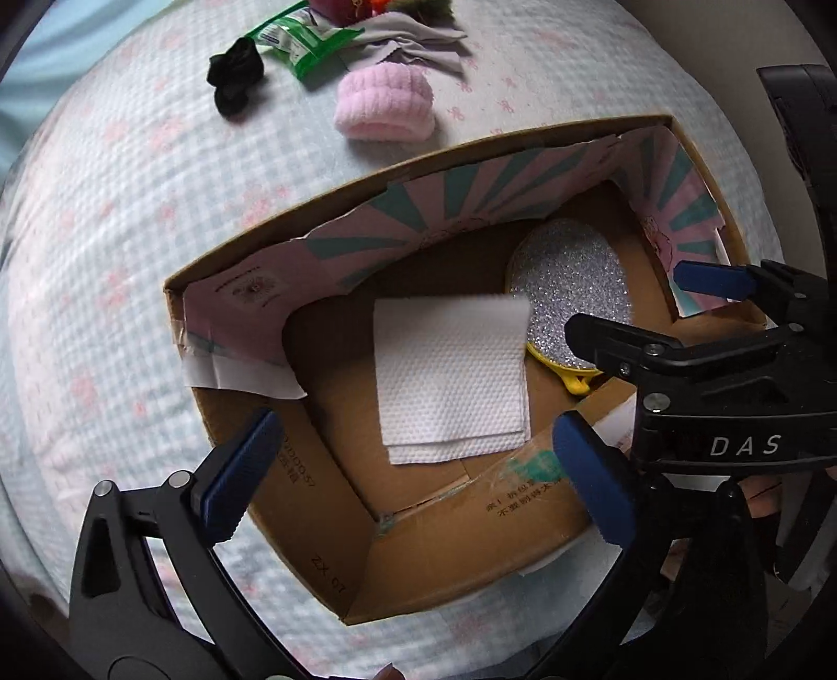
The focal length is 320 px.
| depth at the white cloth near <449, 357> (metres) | 0.20 |
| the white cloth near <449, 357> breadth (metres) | 0.10 |
